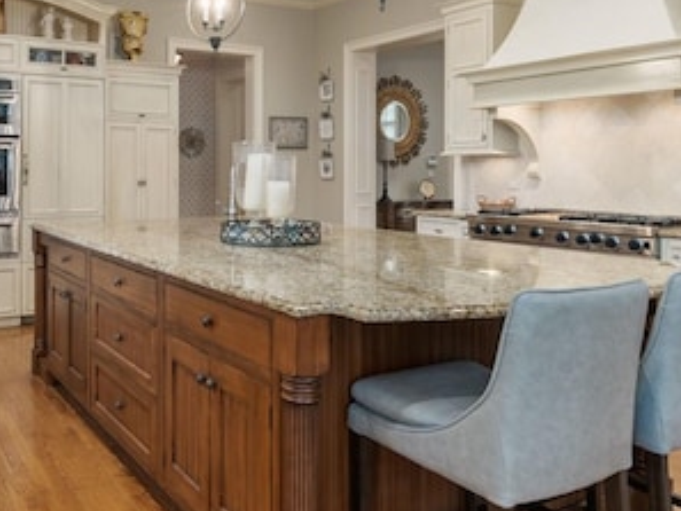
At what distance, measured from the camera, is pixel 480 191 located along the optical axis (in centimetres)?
550

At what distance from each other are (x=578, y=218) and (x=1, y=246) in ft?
12.5

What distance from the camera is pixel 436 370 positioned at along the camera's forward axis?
6.44 feet

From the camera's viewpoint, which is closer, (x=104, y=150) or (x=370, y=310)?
(x=370, y=310)

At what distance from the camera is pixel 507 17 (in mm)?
4975

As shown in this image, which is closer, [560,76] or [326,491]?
[326,491]

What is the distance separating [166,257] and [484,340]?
3.26ft

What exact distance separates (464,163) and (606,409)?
4.02m

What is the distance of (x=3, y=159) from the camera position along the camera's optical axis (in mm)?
4685

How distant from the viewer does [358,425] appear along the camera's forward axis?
1812 mm

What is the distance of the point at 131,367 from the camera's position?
258cm

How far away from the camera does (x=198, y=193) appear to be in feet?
25.9

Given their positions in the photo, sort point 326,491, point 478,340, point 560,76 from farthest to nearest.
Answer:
point 560,76
point 478,340
point 326,491

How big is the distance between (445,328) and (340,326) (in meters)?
0.41

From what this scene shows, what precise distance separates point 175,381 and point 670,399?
4.38ft

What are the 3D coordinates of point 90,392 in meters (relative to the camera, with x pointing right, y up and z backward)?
(-1.09, -0.60, -3.02)

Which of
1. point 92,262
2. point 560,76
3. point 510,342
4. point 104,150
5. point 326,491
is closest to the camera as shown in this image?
point 510,342

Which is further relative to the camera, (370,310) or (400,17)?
(400,17)

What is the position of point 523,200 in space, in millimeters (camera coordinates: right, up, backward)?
(1231, 404, -5208)

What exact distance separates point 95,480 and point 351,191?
447 cm

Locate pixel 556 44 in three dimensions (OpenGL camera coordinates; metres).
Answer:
(1.23, 1.24, -4.31)

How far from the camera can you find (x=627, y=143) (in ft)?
15.1

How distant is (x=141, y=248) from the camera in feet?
8.23
